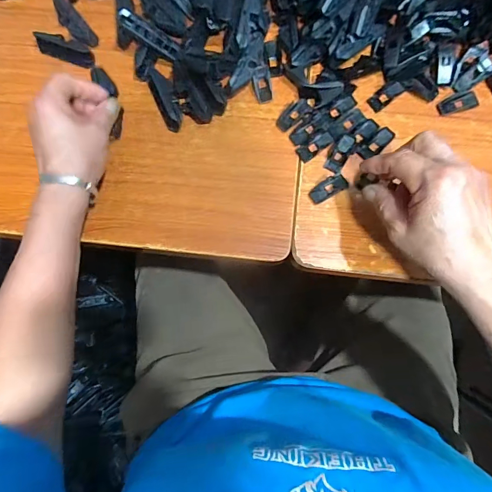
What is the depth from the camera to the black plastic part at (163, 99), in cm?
39.7
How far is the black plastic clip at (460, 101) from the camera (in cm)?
38.7
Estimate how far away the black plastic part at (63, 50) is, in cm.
42.0
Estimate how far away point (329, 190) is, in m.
0.376
